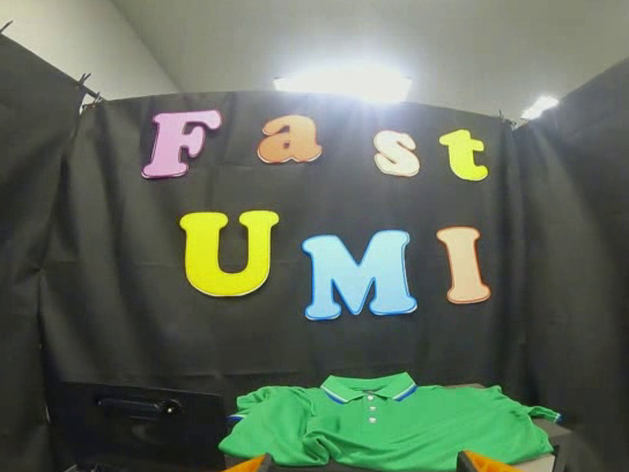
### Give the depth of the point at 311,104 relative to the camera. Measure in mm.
roughly 1446 mm

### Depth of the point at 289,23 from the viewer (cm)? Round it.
roughly 228 cm

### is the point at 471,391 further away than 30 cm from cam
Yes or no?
yes

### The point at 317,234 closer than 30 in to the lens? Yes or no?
no

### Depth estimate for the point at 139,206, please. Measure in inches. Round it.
roughly 47 in

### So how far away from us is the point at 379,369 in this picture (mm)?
roughly 1079 mm

